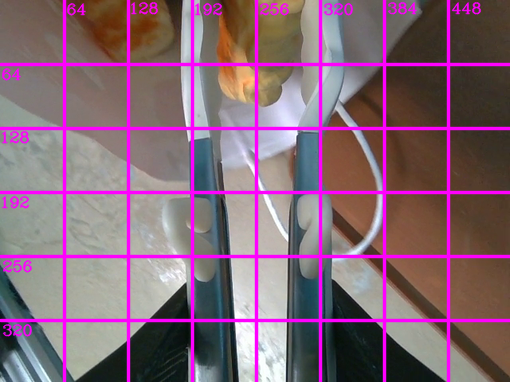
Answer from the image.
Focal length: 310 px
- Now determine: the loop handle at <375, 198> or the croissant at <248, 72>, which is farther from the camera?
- Probably the loop handle.
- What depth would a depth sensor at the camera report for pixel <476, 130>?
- Somewhere near 20.7 centimetres.
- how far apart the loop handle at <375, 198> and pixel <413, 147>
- I'd say 4.5 centimetres.
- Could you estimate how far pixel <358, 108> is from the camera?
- That's 23.2 centimetres.
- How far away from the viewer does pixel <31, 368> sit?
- Roughly 30.5 centimetres from the viewpoint.
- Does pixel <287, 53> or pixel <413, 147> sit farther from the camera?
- Looks like pixel <413, 147>.
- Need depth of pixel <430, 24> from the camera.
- It's roughly 22.2 centimetres from the lens.
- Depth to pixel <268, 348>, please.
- Estimated at 23.8 centimetres.
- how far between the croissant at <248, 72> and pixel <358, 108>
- About 11.9 centimetres apart.
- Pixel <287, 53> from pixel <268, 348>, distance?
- Straight line: 20.8 centimetres.
